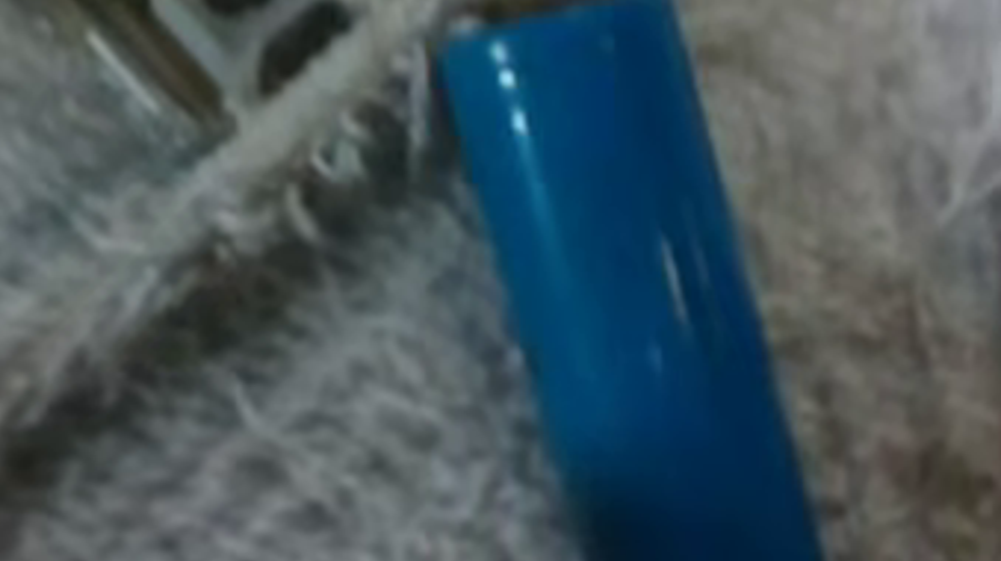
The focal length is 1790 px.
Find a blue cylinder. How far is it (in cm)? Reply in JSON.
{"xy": [586, 143], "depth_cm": 12.3}
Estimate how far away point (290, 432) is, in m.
0.136
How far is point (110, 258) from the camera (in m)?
0.134
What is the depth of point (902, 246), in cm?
13.7
